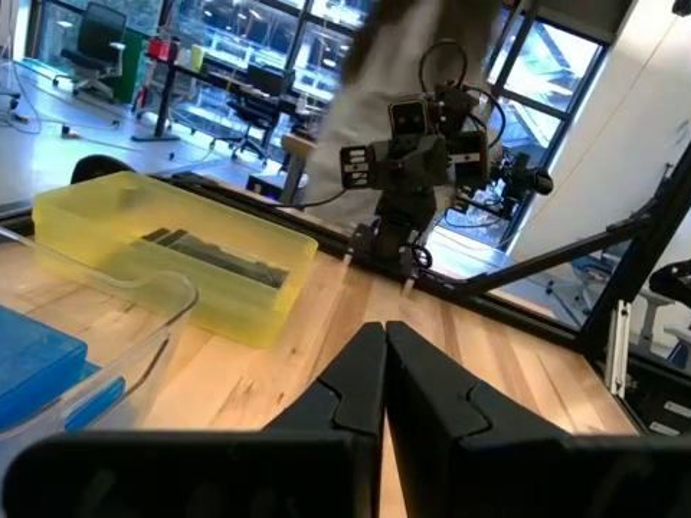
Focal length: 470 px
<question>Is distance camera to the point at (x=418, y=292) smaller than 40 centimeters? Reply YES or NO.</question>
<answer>NO</answer>
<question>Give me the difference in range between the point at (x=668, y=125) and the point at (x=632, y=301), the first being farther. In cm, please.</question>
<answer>288.9</answer>
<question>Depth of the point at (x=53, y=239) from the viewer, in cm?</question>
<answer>42.8</answer>
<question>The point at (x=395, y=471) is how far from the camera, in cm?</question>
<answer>35.8</answer>
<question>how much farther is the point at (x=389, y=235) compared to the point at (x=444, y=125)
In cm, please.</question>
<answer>14.5</answer>
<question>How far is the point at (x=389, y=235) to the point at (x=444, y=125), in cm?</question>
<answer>20.9</answer>
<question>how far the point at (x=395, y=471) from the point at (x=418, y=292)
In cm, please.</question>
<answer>44.3</answer>
